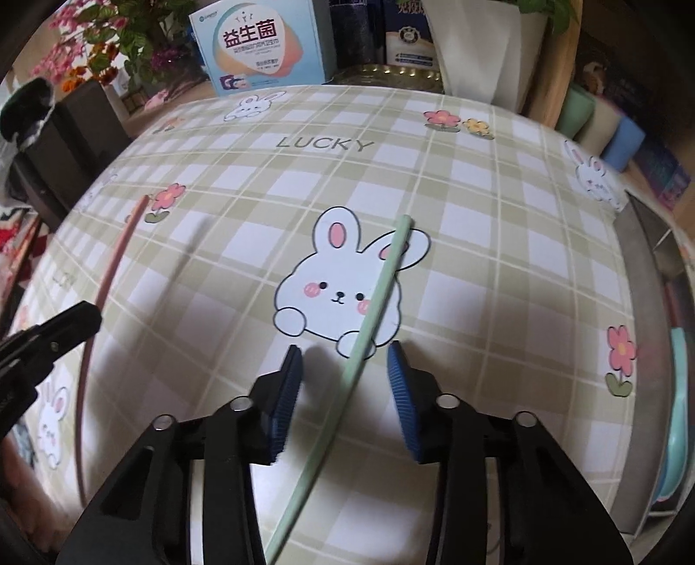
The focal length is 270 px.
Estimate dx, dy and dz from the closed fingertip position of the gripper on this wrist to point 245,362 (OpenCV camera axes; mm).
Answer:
(-52, 3, 2)

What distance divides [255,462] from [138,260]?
200 mm

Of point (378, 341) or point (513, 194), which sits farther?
point (513, 194)

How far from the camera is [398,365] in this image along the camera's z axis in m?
0.100

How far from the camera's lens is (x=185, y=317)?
14.7 centimetres

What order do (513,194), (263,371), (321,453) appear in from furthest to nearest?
(513,194)
(263,371)
(321,453)

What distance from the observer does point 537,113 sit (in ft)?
0.760

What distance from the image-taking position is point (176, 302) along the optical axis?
0.503 ft

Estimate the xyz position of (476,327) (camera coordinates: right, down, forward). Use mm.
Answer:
(71, 20, 129)

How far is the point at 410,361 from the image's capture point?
0.409 ft

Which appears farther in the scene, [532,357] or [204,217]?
[204,217]

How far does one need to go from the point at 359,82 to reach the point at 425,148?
296mm

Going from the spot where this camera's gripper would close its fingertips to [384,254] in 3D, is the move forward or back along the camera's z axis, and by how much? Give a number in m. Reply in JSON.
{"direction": "forward", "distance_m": 0.027}

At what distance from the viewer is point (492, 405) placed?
10.8cm

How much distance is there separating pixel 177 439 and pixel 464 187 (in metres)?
0.224

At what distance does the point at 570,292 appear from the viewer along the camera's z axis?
13.1 centimetres

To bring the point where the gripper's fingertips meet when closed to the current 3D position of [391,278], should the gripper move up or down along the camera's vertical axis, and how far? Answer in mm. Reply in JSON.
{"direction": "up", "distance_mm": 42}

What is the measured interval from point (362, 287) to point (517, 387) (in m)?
0.101

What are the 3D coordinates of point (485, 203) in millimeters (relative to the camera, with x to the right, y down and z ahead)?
(106, -63, 172)

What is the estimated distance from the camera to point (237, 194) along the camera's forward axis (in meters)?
0.198

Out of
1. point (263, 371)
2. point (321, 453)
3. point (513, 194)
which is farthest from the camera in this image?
point (513, 194)

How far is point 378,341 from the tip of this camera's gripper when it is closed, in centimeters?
2.0

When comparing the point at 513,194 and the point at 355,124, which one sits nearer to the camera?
the point at 513,194

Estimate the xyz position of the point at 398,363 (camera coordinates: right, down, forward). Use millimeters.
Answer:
(22, 29, 100)

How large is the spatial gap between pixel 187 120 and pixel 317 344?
44.1cm

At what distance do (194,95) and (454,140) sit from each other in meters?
0.712

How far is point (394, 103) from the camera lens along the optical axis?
264mm
